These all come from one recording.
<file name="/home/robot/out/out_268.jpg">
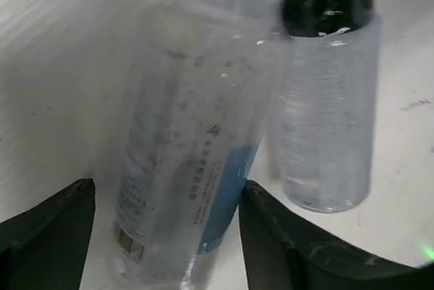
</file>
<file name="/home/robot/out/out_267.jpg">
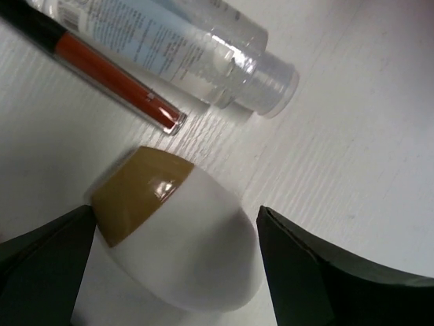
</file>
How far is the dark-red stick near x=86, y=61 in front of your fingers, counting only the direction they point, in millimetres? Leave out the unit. 46
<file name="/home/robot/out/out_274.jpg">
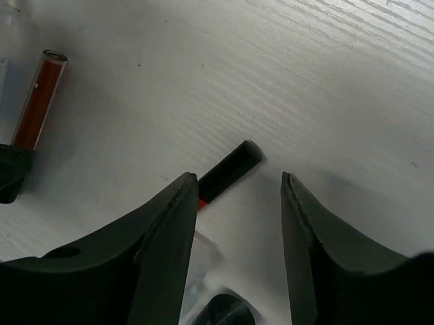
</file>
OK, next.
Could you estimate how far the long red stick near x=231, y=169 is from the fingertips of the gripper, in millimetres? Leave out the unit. 53
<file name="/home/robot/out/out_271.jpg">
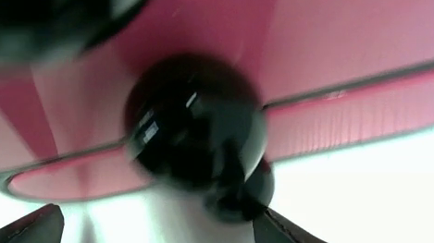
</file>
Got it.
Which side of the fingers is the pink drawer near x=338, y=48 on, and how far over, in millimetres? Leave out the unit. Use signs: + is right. 44
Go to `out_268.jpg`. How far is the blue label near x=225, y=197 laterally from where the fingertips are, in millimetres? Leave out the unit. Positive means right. 21
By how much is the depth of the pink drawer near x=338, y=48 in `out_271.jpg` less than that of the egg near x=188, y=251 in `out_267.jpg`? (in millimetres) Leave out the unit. 65
